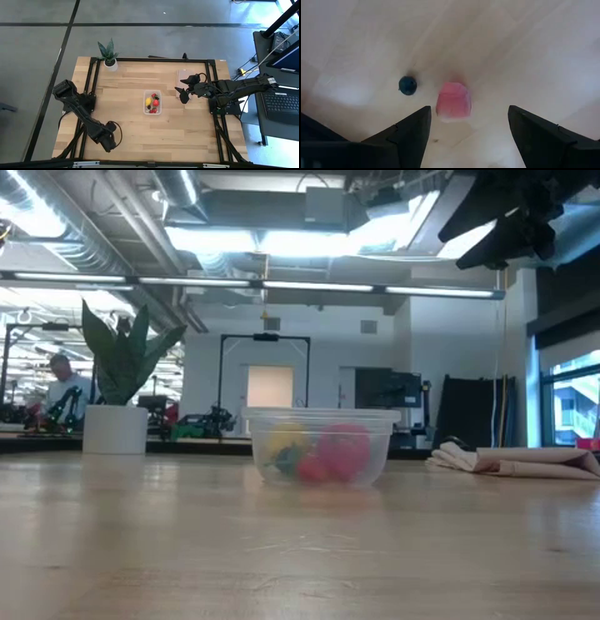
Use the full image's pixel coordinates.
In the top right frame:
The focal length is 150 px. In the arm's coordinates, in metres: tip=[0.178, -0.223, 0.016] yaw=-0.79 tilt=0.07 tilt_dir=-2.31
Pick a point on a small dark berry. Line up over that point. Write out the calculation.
Small dark berry: pixel (408, 86)
Going straight down, the gripper lands at: (465, 109)
Error right in the image ≈ -0.044 m
Error up in the image ≈ 0.014 m
Image right, in the arm's axes = (cos(yaw), sin(yaw)) = (cos(-0.79), sin(-0.79)) = (0.704, -0.710)
Image up, in the arm's axes = (-sin(yaw), cos(yaw)) = (0.710, 0.704)
Move = error right × image right + error up × image up = -0.044 × (0.704, -0.710) + 0.014 × (0.710, 0.704) = (-0.021, 0.041) m
Goal = tip + move = (0.178, -0.223) + (-0.021, 0.041) = (0.157, -0.182) m
Distance to move = √((-0.021)² + 0.041²) = 0.046 m
Lined up before moving (within 0.02 m)? 0.046 ≥ 0.02, so no
